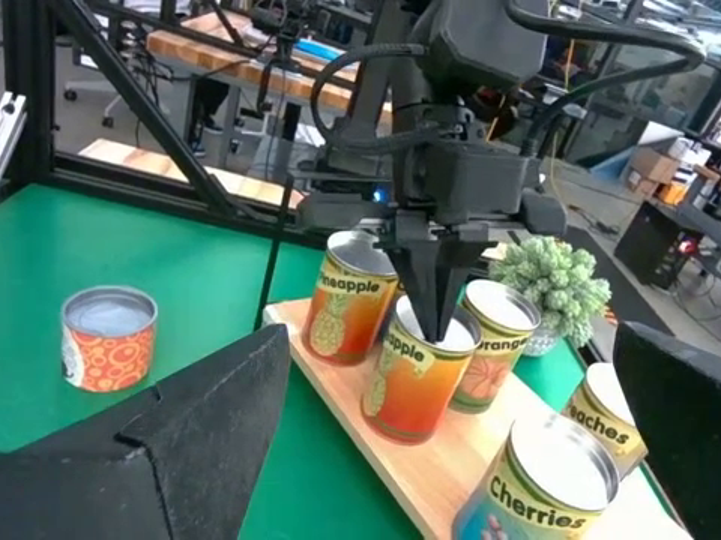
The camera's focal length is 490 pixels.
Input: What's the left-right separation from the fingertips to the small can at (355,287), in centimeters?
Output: Close to 6.0 centimeters to the left.
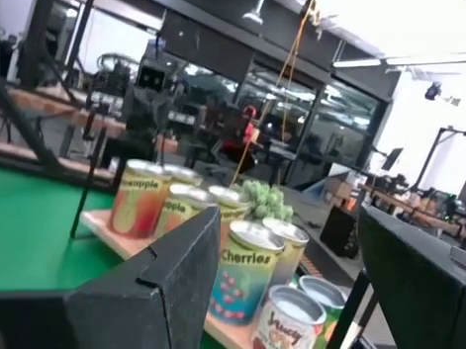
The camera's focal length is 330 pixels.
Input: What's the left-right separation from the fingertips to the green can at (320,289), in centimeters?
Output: Close to 5.4 centimeters to the right.
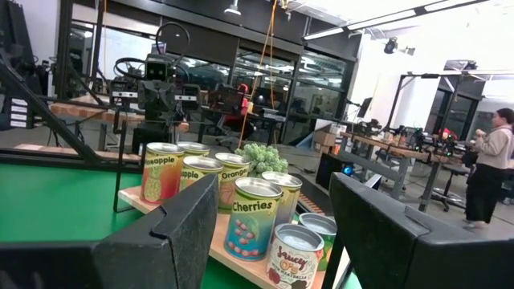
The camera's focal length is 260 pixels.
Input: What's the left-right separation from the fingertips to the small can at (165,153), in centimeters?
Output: Close to 16.3 centimeters to the left.
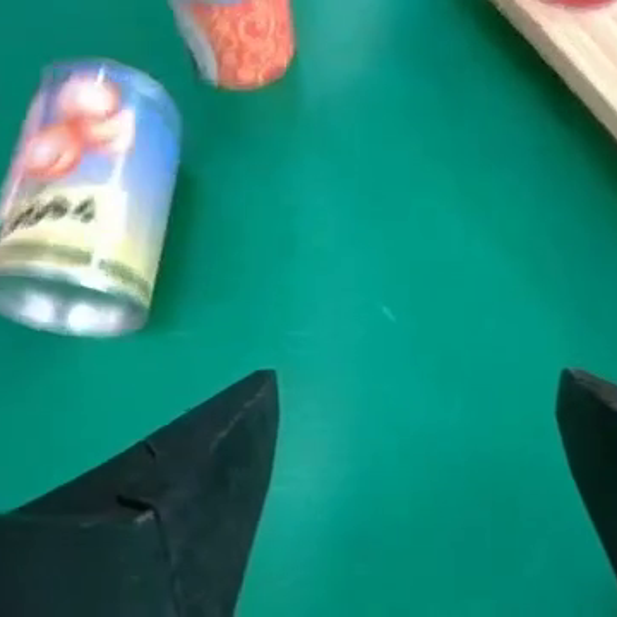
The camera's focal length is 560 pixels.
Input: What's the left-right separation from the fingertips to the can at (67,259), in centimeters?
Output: Close to 12.7 centimeters to the left.
